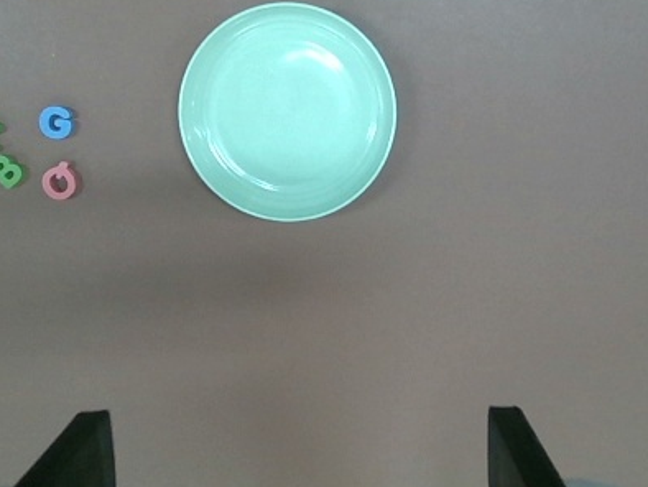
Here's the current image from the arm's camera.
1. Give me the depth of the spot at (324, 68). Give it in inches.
22.9
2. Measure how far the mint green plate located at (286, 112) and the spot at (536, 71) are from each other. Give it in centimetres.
23.6
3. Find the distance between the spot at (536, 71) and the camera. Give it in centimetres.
57.4
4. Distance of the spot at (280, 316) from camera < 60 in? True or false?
true
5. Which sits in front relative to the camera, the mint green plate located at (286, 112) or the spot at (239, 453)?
mint green plate located at (286, 112)
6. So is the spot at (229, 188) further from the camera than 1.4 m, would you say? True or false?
false
